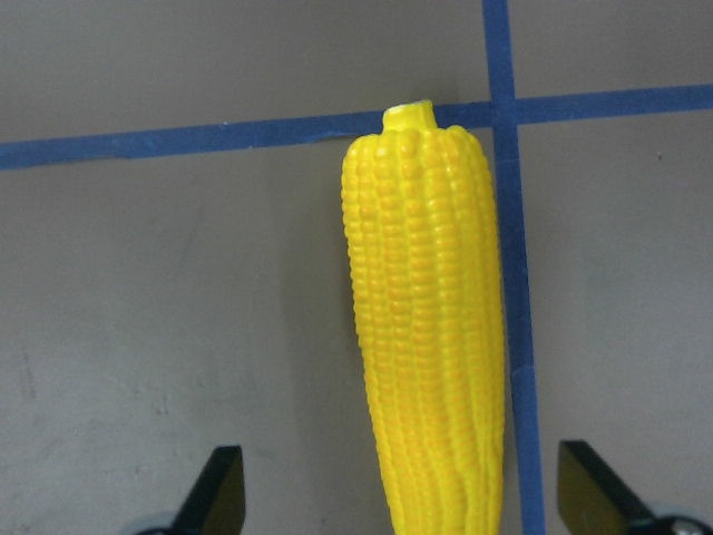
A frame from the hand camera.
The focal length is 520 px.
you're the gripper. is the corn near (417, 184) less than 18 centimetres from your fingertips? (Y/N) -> Y
